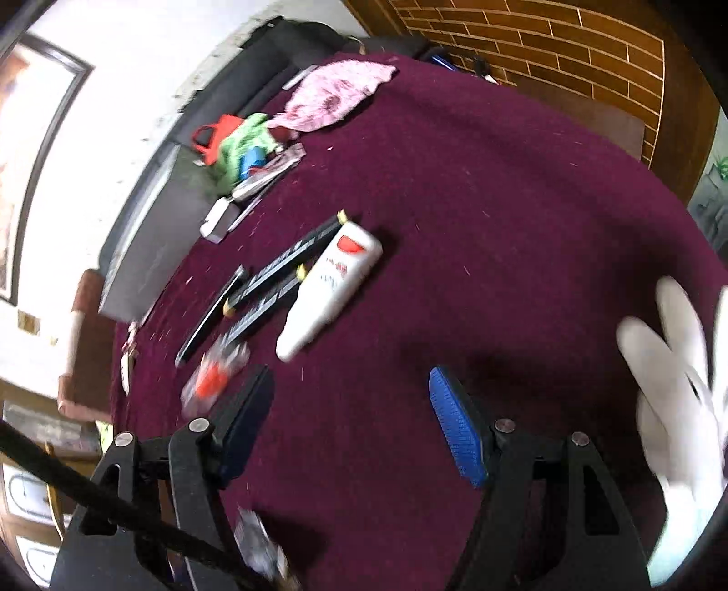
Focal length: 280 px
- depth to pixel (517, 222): 0.141 m
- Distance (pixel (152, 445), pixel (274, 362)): 0.148 m
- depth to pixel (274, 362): 0.212 m
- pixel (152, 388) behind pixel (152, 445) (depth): 0.276 m
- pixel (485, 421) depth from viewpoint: 0.075 m
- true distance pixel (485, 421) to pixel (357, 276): 0.118 m
